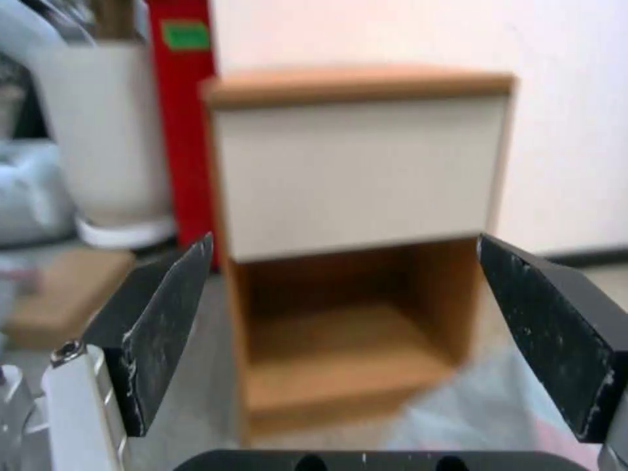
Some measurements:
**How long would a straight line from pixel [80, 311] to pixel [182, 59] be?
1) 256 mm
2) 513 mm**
2)

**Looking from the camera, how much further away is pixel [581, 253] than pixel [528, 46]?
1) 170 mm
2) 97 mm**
1)

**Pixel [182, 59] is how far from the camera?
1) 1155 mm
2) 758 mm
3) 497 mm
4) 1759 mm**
2)

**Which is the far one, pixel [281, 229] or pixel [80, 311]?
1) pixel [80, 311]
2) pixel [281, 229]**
1)

